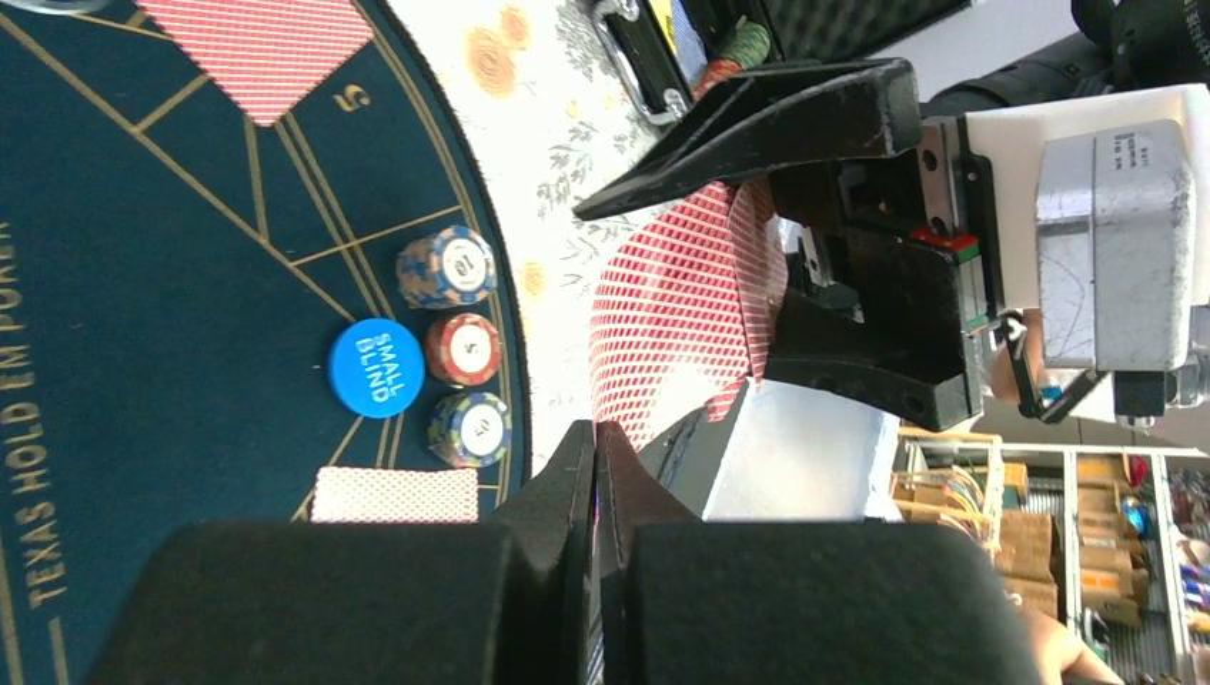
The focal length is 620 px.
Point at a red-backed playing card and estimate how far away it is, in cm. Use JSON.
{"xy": [266, 46], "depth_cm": 28.0}
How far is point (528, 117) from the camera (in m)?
0.41
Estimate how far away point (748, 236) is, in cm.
21.1
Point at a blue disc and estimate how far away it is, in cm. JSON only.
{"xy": [375, 360], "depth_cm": 30.6}
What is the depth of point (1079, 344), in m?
0.13
